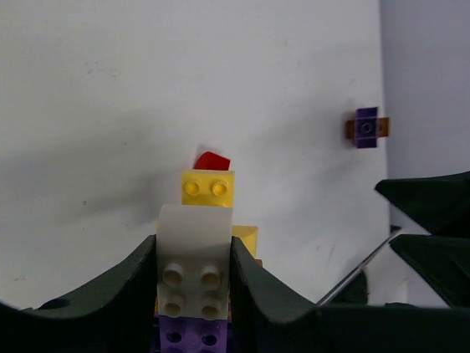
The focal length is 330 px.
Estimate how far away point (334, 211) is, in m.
0.542
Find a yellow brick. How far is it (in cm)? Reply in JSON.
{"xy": [205, 187], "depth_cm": 18.8}
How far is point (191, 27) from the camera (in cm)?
32.8
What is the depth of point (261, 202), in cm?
42.2
